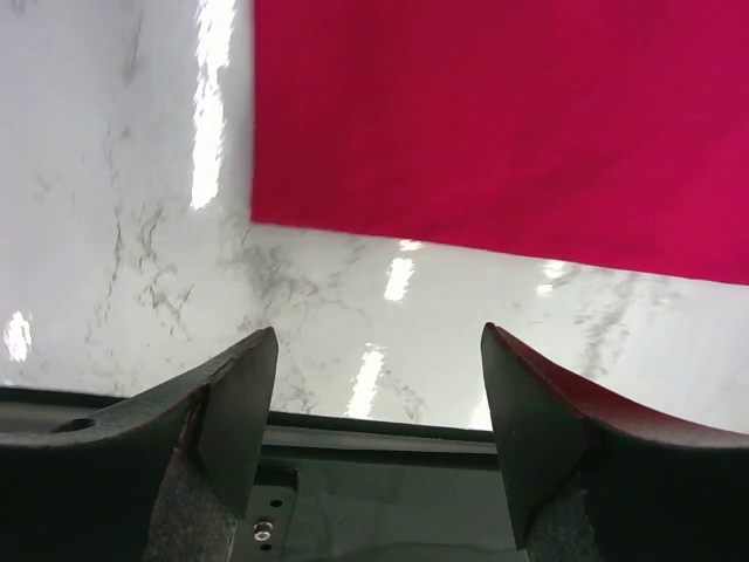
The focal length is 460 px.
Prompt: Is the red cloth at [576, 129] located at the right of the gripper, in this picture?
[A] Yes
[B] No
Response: A

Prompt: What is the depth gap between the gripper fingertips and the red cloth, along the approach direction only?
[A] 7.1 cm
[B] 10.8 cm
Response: A

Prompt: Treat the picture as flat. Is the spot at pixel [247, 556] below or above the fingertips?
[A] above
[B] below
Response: B

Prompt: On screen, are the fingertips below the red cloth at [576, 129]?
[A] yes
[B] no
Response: A

